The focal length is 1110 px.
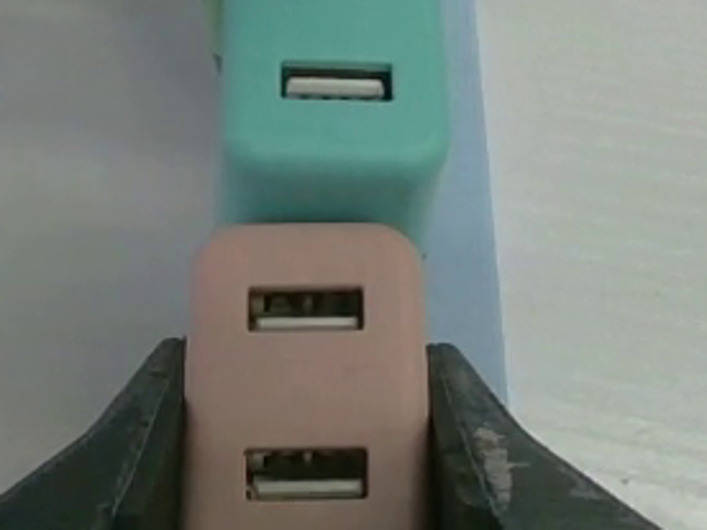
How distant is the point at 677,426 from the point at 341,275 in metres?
0.091

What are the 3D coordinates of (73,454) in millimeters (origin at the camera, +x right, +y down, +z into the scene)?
(-26, 18, 103)

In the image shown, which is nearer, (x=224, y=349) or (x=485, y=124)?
(x=224, y=349)

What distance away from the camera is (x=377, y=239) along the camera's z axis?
122mm

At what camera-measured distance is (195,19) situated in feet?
0.740

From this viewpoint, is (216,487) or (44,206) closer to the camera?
(216,487)

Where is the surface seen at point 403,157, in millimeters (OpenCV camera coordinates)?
(5, -12, 120)

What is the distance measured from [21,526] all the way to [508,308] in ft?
0.404

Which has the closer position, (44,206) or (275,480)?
(275,480)

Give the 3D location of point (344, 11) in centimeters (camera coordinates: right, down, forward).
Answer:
(-0.1, -2.9, 12.7)

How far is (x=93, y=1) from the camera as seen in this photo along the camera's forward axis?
228 millimetres

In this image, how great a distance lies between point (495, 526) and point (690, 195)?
5.25 inches

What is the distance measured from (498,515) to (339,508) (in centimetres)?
2.5

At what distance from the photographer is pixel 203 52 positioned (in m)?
0.222

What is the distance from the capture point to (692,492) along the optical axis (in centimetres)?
18.2

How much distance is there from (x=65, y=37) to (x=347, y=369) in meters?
0.137

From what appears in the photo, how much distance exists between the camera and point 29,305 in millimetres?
201

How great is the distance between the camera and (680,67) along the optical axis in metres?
0.216

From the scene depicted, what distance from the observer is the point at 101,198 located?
0.209m

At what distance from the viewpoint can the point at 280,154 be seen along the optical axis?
12.0 centimetres

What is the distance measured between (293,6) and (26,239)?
3.89 inches
